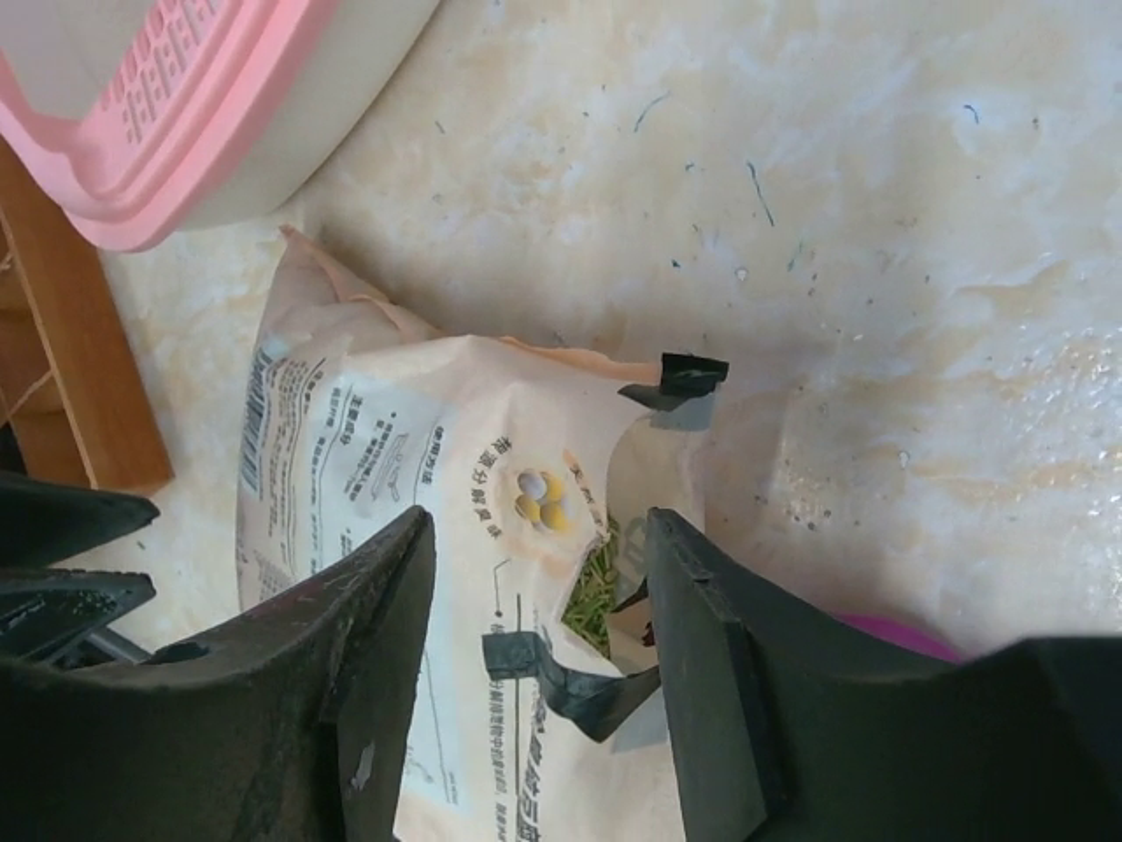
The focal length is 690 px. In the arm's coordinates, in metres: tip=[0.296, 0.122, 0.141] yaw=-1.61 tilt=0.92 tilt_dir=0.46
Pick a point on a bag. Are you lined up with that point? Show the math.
Bag: pixel (539, 455)
Going straight down, the gripper lands at: (658, 478)
Offset right in the image ≈ -0.026 m
Offset up in the image ≈ 0.008 m
Image right, in the arm's axes = (cos(yaw), sin(yaw)) = (cos(-1.61), sin(-1.61)) = (-0.039, -0.999)
Image up, in the arm's axes = (-sin(yaw), cos(yaw)) = (0.999, -0.039)
Move = offset right * image right + offset up * image up = -0.026 * (-0.039, -0.999) + 0.008 * (0.999, -0.039) = (0.009, 0.026) m
New position = tip + move = (0.296, 0.122) + (0.009, 0.026) = (0.305, 0.148) m
Length of the move = sqrt(0.009^2 + 0.026^2) = 0.028 m
Lined up (within 0.02 m)? 0.028 >= 0.02, so no
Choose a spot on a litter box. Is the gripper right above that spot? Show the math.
Litter box: pixel (197, 130)
Going straight down, the gripper lands at: (658, 478)
Offset right in the image ≈ -0.186 m
Offset up in the image ≈ 0.122 m
Image right, in the arm's axes = (cos(yaw), sin(yaw)) = (cos(-1.61), sin(-1.61)) = (-0.039, -0.999)
Image up, in the arm's axes = (-sin(yaw), cos(yaw)) = (0.999, -0.039)
Move = offset right * image right + offset up * image up = -0.186 * (-0.039, -0.999) + 0.122 * (0.999, -0.039) = (0.129, 0.181) m
New position = tip + move = (0.296, 0.122) + (0.129, 0.181) = (0.425, 0.303) m
Length of the move = sqrt(0.129^2 + 0.181^2) = 0.222 m
Lined up (within 0.02 m)? 0.222 >= 0.02, so no
